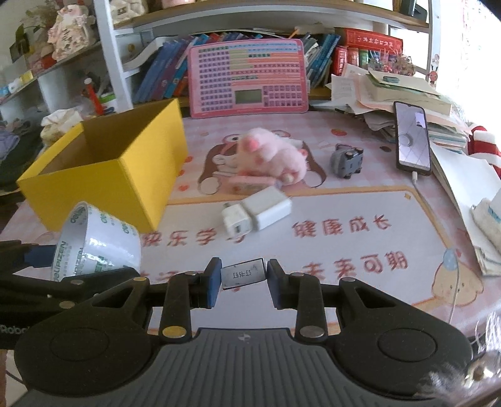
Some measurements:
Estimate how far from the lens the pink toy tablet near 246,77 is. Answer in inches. Approximately 21 inches
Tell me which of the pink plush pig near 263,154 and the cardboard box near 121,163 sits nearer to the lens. The cardboard box
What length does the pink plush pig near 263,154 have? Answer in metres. Approximately 0.10 metres
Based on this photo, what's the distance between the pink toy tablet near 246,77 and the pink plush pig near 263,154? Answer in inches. Approximately 14 inches
